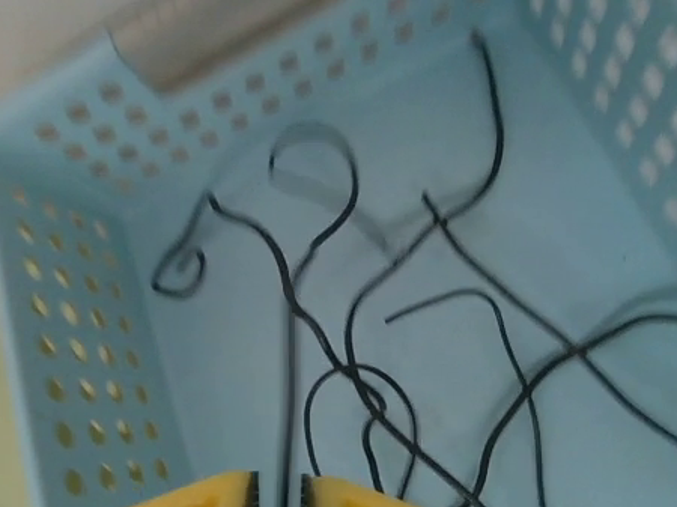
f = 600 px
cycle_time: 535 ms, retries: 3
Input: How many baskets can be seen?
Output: There is one basket.
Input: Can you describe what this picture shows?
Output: Several thin, dark, cable-like strands lie tangled and curved across the bottom of a light blue basket with holes in its sides, with yellow gripper parts at the lower edge.
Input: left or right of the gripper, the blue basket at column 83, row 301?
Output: left
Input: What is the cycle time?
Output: 535 ms
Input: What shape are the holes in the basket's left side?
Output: They are roundish ovals.
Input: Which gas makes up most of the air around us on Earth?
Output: Nitrogen makes up most of Earth's air.
